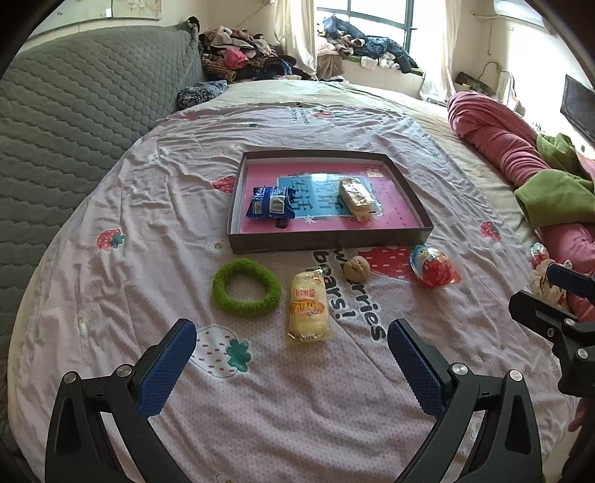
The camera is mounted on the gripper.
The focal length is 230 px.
width of the blue snack packet near (269, 201) (centimetres)? Use a full sentence.
Answer:
In reality, the blue snack packet near (269, 201) is 5.8 cm wide.
nearer the camera? the blue snack packet near (269, 201) or the bedsheet near (333, 409)
Use a full sentence.
Answer:
Comparing how far the blue snack packet near (269, 201) and the bedsheet near (333, 409) are from the camera, the nearer is the bedsheet.
Calculate the distance from the bedsheet near (333, 409) to the blue snack packet near (269, 201). [centimetres] Use a full sentence.
Answer:
The distance of the bedsheet near (333, 409) from the blue snack packet near (269, 201) is about 28.1 cm.
